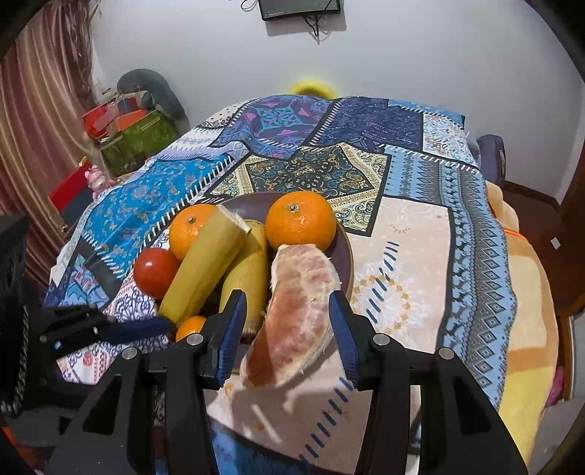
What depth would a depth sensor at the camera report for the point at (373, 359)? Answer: 6.9 centimetres
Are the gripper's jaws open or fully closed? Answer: The jaws are open, with a gap between them.
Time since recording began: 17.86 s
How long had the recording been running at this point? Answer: The recording had been running for 17.86 s.
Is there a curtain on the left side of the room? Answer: Yes, a brownish-red curtain hangs on the left.
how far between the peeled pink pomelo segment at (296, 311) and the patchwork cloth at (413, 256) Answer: 13.5 centimetres
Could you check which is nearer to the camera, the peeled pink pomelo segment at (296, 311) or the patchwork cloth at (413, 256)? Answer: the peeled pink pomelo segment
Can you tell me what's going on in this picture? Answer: A black gripper reaches toward a dark bowl of assorted fruit set on a colourful patchwork cloth, with a curtain, a pale wall and some piled items in the background.
